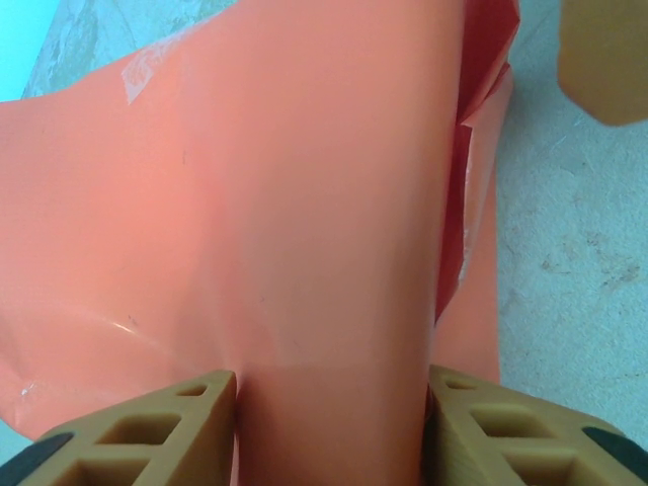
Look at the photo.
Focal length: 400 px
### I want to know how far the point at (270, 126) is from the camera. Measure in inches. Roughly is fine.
I'd estimate 4 inches.

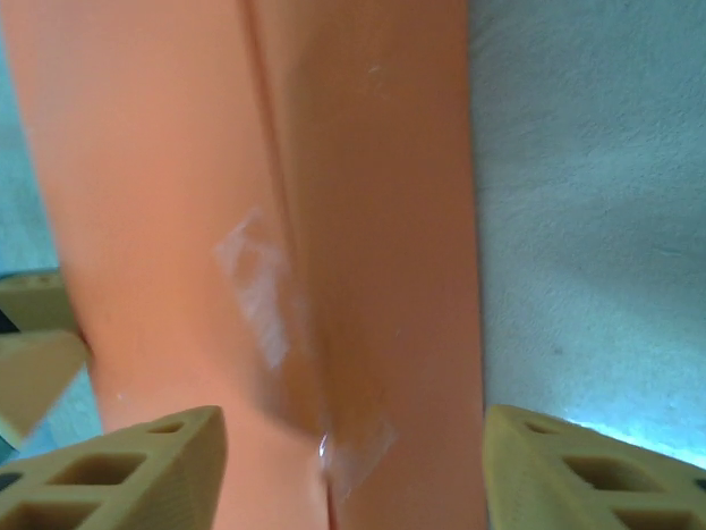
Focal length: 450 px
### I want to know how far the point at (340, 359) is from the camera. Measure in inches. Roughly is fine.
I'd estimate 4 inches.

